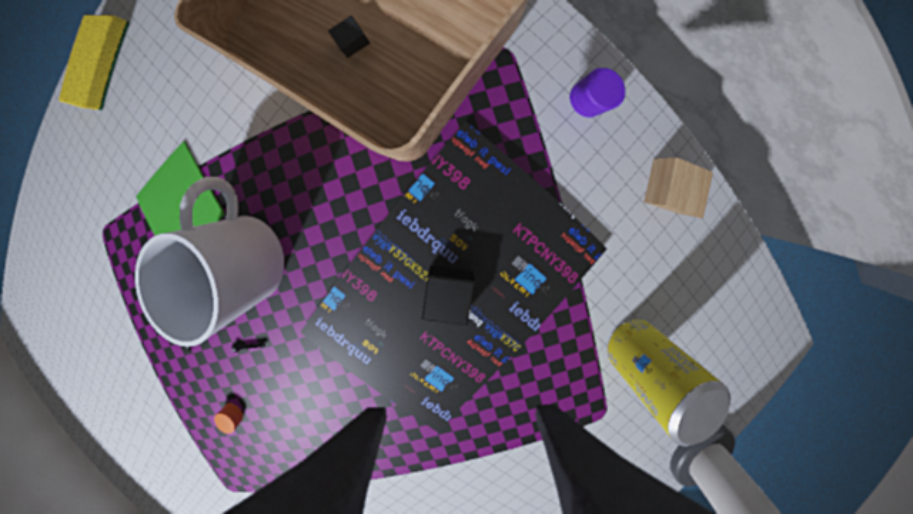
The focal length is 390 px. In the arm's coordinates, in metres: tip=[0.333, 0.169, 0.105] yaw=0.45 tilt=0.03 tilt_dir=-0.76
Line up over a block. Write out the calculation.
Block: pixel (348, 36)
Going straight down, the gripper lands at: (457, 305)
Offset right in the image ≈ -0.083 m
Offset up in the image ≈ 0.210 m
Image right, in the arm's axes = (cos(yaw), sin(yaw)) = (cos(0.45), sin(0.45)) = (0.900, 0.435)
Image up, in the arm's axes = (-sin(yaw), cos(yaw)) = (-0.435, 0.900)
Move = offset right × image right + offset up × image up = -0.083 × (0.900, 0.435) + 0.210 × (-0.435, 0.900) = (-0.166, 0.153) m
Goal = tip + move = (0.333, 0.169) + (-0.166, 0.153) = (0.167, 0.322) m
Length of the move = √((-0.166)² + 0.153²) = 0.226 m
Lined up before moving (within 0.02 m)? 0.226 ≥ 0.02, so no
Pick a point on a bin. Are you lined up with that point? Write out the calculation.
Bin: pixel (374, 74)
Going straight down, the gripper lands at: (457, 305)
Offset right in the image ≈ -0.066 m
Offset up in the image ≈ 0.181 m
Image right, in the arm's axes = (cos(yaw), sin(yaw)) = (cos(0.45), sin(0.45)) = (0.900, 0.435)
Image up, in the arm's axes = (-sin(yaw), cos(yaw)) = (-0.435, 0.900)
Move = offset right × image right + offset up × image up = -0.066 × (0.900, 0.435) + 0.181 × (-0.435, 0.900) = (-0.138, 0.134) m
Goal = tip + move = (0.333, 0.169) + (-0.138, 0.134) = (0.195, 0.303) m
Length of the move = √((-0.138)² + 0.134²) = 0.192 m
Lined up (within 0.02 m)? 0.192 ≥ 0.02, so no
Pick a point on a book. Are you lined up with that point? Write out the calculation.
Book: pixel (460, 232)
Going straight down, the gripper lands at: (457, 305)
Offset right in the image ≈ 0.003 m
Offset up in the image ≈ 0.050 m
Image right, in the arm's axes = (cos(yaw), sin(yaw)) = (cos(0.45), sin(0.45)) = (0.900, 0.435)
Image up, in the arm's axes = (-sin(yaw), cos(yaw)) = (-0.435, 0.900)
Move = offset right × image right + offset up × image up = 0.003 × (0.900, 0.435) + 0.050 × (-0.435, 0.900) = (-0.019, 0.046) m
Goal = tip + move = (0.333, 0.169) + (-0.019, 0.046) = (0.314, 0.215) m
Length of the move = √((-0.019)² + 0.046²) = 0.050 m
Lined up (within 0.02 m)? 0.050 ≥ 0.02, so no
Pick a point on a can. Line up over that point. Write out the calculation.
Can: pixel (669, 383)
Going straight down, the gripper lands at: (457, 305)
Offset right in the image ≈ 0.146 m
Offset up in the image ≈ -0.043 m
Image right, in the arm's axes = (cos(yaw), sin(yaw)) = (cos(0.45), sin(0.45)) = (0.900, 0.435)
Image up, in the arm's axes = (-sin(yaw), cos(yaw)) = (-0.435, 0.900)
Move = offset right × image right + offset up × image up = 0.146 × (0.900, 0.435) + (-0.043) × (-0.435, 0.900) = (0.150, 0.025) m
Goal = tip + move = (0.333, 0.169) + (0.150, 0.025) = (0.483, 0.194) m
Length of the move = √(0.150² + 0.025²) = 0.152 m
Lined up before moving (within 0.02 m)? 0.152 ≥ 0.02, so no
